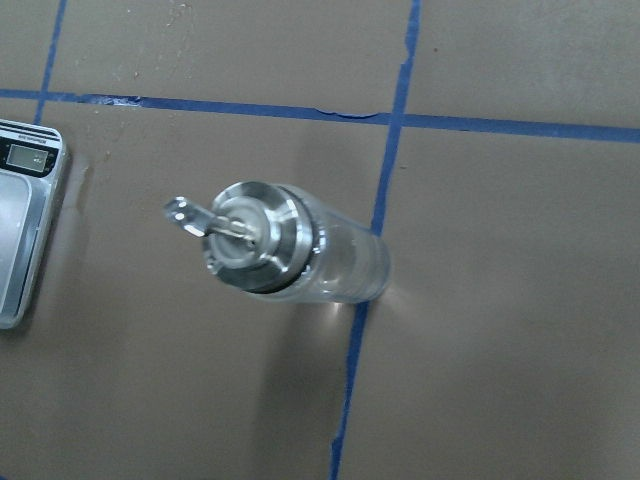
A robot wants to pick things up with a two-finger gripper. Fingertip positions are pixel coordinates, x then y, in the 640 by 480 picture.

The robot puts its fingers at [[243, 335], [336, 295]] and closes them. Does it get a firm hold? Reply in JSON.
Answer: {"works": false, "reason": "misses"}

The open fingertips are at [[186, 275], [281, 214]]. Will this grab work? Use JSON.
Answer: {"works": true}

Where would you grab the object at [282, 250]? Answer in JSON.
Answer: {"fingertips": [[203, 290], [259, 165]]}

